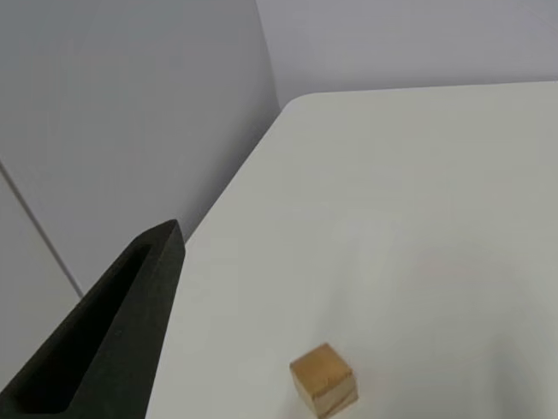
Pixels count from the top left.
> Quick check: width of the wooden cube?
Edge to edge, the wooden cube spans 0.029 meters.
> distance from camera to the wooden cube?
The wooden cube has a depth from the camera of 0.286 meters.
